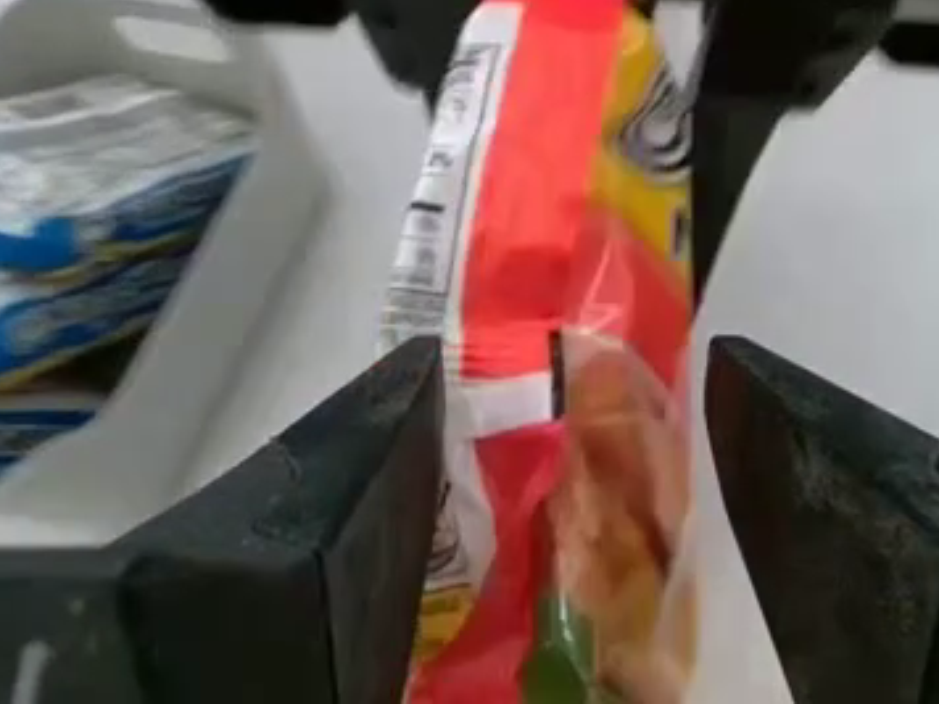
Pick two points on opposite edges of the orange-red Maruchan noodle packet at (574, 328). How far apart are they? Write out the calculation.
Physical size ≈ 4.1 cm
Edge pixels: (386, 330), (687, 327)
Apparent size = √((687 − 386)² + (330 − 327)²) = 301 px
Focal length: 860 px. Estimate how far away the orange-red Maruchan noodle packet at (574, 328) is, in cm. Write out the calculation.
Depth = focal length × physical size / apparent size = 860 × 4.1 / 301 = 11.7 cm
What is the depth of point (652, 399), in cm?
11.0
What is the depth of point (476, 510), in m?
0.102
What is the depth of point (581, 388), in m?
0.105
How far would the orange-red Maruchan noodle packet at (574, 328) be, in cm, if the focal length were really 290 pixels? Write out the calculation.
Depth = focal length × physical size / apparent size = 290 × 4.1 / 301 = 4.0 cm
